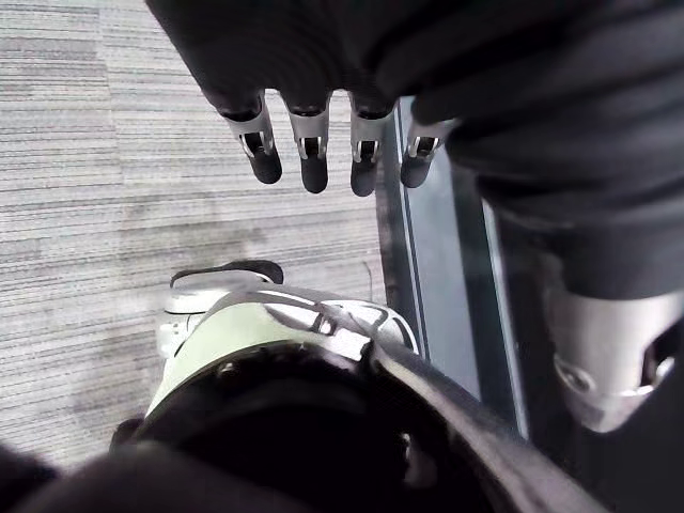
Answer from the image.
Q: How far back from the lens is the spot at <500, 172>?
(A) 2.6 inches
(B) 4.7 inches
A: (A)
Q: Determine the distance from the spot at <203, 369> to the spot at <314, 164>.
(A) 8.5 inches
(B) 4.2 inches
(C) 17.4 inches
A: (B)
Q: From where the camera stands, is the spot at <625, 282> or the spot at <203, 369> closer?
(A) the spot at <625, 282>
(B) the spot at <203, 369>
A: (A)
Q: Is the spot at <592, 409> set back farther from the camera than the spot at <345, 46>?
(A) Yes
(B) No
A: (A)
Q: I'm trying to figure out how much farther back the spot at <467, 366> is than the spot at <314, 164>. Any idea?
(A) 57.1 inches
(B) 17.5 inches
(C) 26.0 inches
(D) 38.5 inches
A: (B)
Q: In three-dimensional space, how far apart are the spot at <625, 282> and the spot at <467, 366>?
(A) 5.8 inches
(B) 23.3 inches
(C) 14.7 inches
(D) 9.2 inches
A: (B)
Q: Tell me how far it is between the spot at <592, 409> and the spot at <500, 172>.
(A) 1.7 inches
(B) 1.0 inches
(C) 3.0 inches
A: (C)
